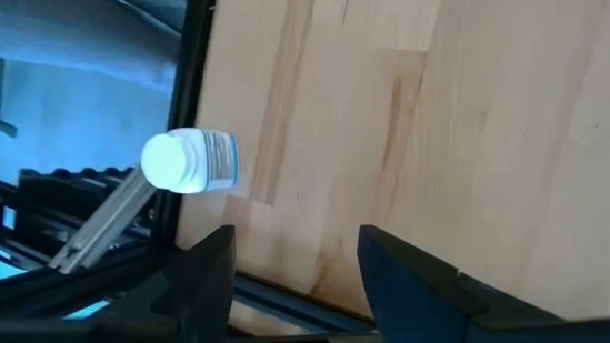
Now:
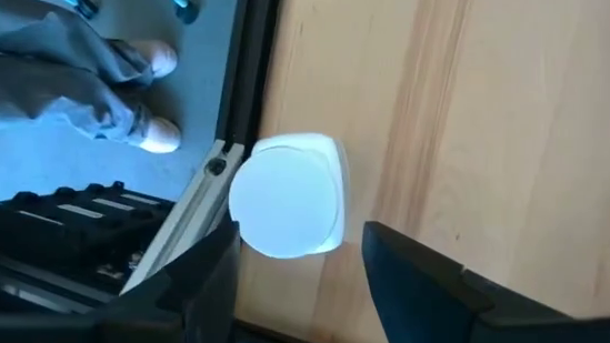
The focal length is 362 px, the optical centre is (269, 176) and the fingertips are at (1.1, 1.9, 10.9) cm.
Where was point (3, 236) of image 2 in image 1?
[46, 195]
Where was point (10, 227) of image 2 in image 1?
[51, 189]
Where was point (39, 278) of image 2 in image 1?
[71, 221]
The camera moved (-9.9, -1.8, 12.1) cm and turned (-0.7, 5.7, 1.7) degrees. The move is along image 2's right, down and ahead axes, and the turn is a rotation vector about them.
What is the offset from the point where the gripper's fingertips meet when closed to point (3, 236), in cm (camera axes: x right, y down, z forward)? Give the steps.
In image 1: (46, 195)
Lens distortion: small
Without the rotation = (46, 195) rotated by (0.7, -5.7, -1.7) degrees = (-6, 199)
Disparity in y = 199 - 236 = -37 px
Pixels from centre = 199 - 176 = 23 px
Depth = (focal length * move down - pixels from centre * move ahead) / disparity = (362 * (-1.8) - 23 * 12.1) / (-37) = (-651.6 - 278.3) / (-37) = -929.9 / (-37) = 25.1 cm
Right of the camera: about -18.7 cm
Down from the camera: about 4.3 cm
From the fingertips = (right, down, depth) - fingertips = (-18.7, 4.3, 25.1) - (1.1, 1.9, 10.9) = (-19.8, 2.4, 14.2) cm
Between the fingers? no
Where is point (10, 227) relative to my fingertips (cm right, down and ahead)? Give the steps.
In image 1: (51, 189)
Lens distortion: small
Without the rotation = (51, 189) rotated by (0.7, -5.7, -1.7) degrees = (-1, 193)
Disparity in y = 193 - 227 = -34 px
Pixels from centre = 193 - 176 = 17 px
Depth = (focal length * move down - pixels from centre * move ahead) / disparity = (362 * (-1.8) - 17 * 12.1) / (-34) = (-651.6 - 205.7) / (-34) = -857.3 / (-34) = 25.2 cm
Right of the camera: about -18.3 cm
Down from the camera: about 3.6 cm
From the fingertips = (right, down, depth) - fingertips = (-18.3, 3.6, 25.2) - (1.1, 1.9, 10.9) = (-19.4, 1.7, 14.3) cm
Between the fingers? no
